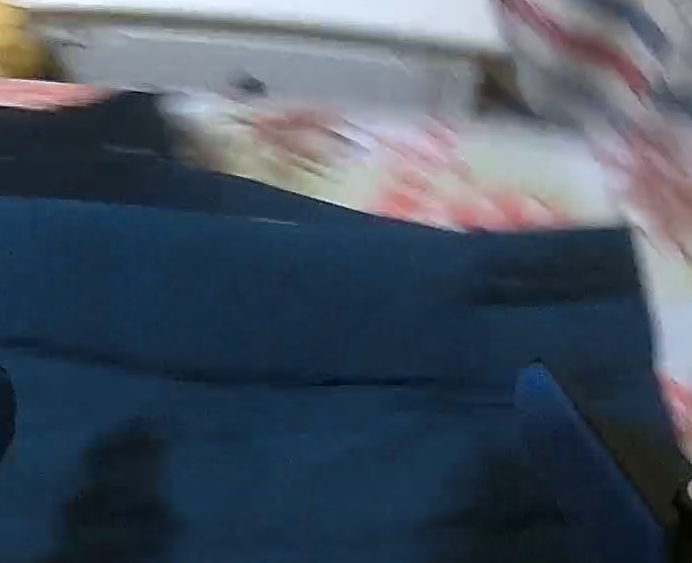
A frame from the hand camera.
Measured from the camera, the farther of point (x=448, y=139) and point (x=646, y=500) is point (x=448, y=139).
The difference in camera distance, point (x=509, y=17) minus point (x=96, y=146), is 45 centimetres.
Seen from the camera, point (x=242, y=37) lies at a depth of 60 centimetres.
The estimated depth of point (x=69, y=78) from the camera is 65 centimetres.
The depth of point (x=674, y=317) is 24 centimetres.
